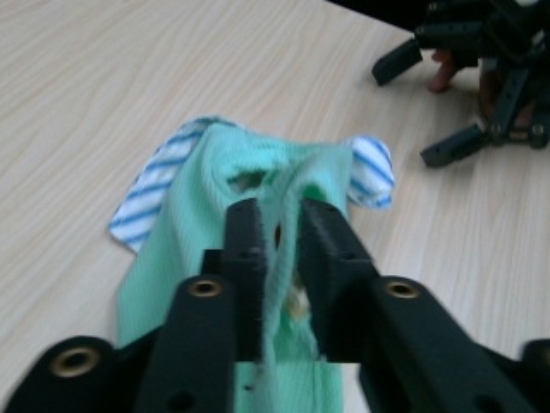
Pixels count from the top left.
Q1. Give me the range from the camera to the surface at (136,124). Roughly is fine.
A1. Relative to the camera, the surface at (136,124) sits at a depth of 0.26 m.

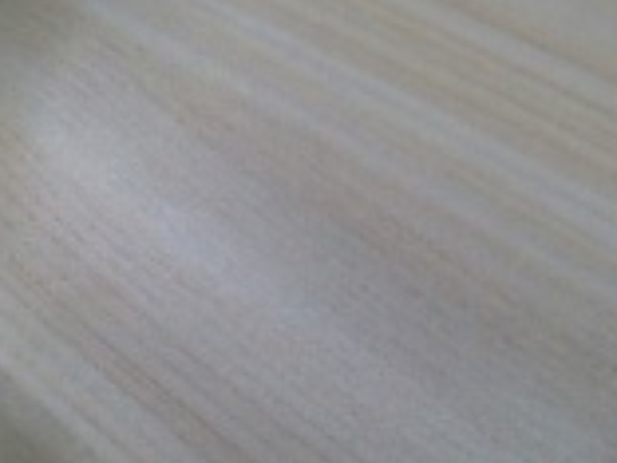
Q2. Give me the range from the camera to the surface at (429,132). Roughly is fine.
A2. Relative to the camera, the surface at (429,132) sits at a depth of 0.13 m.

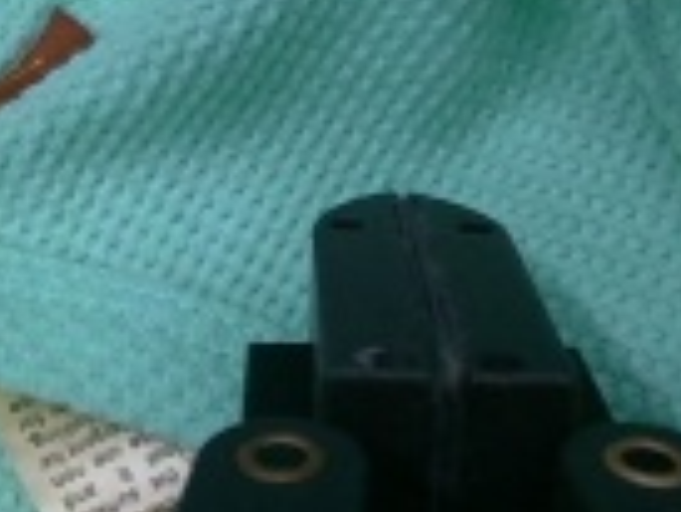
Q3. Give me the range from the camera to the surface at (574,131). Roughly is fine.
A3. Relative to the camera, the surface at (574,131) sits at a depth of 0.10 m.

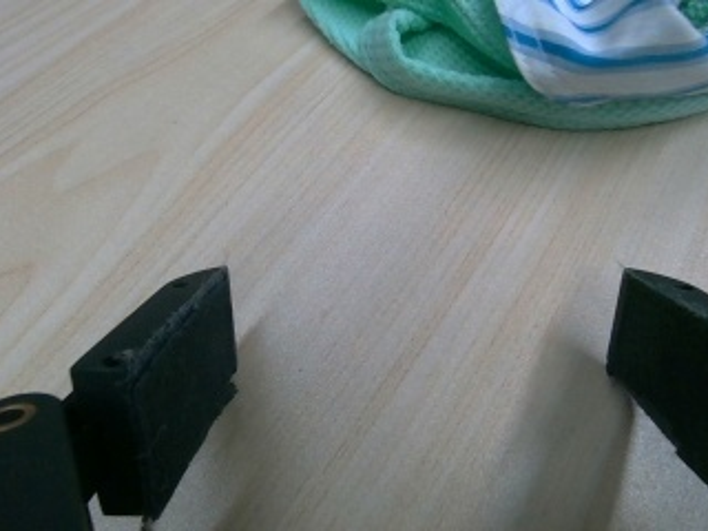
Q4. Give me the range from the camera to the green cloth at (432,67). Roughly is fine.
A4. Relative to the camera, the green cloth at (432,67) sits at a depth of 0.13 m.

